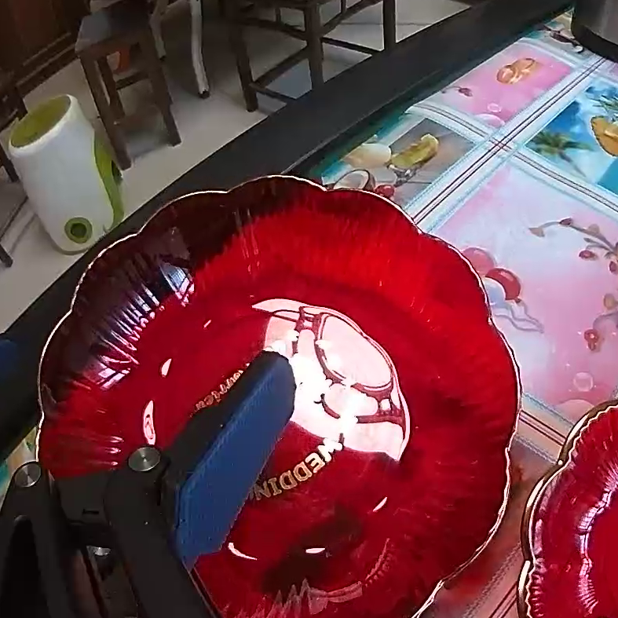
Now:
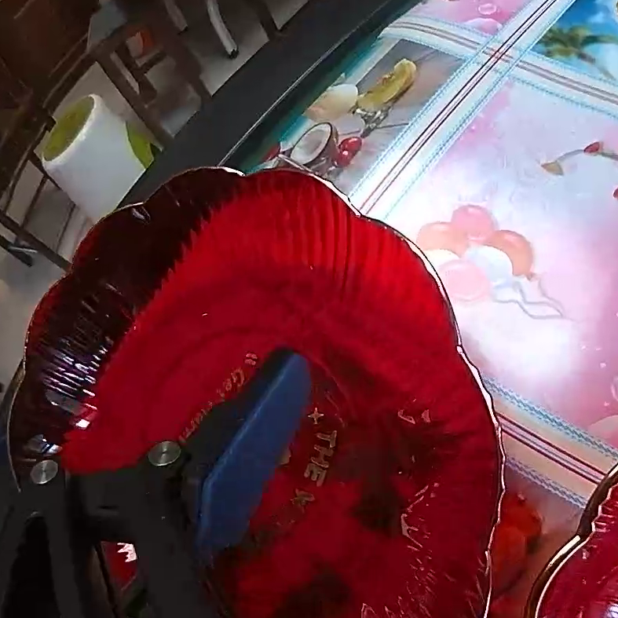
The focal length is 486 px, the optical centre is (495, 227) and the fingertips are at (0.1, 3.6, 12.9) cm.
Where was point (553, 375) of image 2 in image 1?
[533, 368]
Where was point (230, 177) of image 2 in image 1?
[307, 189]
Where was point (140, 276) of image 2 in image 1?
[199, 252]
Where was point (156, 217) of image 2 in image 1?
[231, 207]
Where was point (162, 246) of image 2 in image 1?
[229, 231]
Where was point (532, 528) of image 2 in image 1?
[515, 476]
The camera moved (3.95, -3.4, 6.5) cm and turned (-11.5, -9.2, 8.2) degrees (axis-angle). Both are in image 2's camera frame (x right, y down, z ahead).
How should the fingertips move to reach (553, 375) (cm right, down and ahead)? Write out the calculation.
Same point in image 1: (533, 368)
Lens distortion: small
Corrected for the turn = (533, 368) rotated by (11.5, 9.2, -8.2) degrees = (623, 257)
Shift in y = 257 - 375 = -118 px
Pixels from centre = 257 - 227 = 30 px
Depth = (focal length * move down - pixels from centre * move ahead) / shift = (486 * (-3.4) - 30 * 6.5) / (-118) = (-1652.4 - 195) / (-118) = -1847.4 / (-118) = 15.7 cm
Right of the camera ~ 1.9 cm
Down from the camera ~ 4.9 cm
From the fingertips = (right, down, depth) - fingertips = (1.9, 4.9, 15.7) - (0.1, 3.6, 12.9) = (1.8, 1.3, 2.8) cm
If I closed now, would that point be between the fingertips? no
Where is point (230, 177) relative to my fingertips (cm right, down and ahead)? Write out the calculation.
Same point in image 1: (307, 189)
Lens distortion: too large to triangulate
Estimated depth ~ 15.4 cm
Right of the camera ~ -9.4 cm
Down from the camera ~ -1.8 cm
From the fingertips = (right, down, depth) - fingertips = (-9.4, -1.8, 15.4) - (0.1, 3.6, 12.9) = (-9.5, -5.4, 2.5) cm
If I closed now, would that point be between the fingertips? no
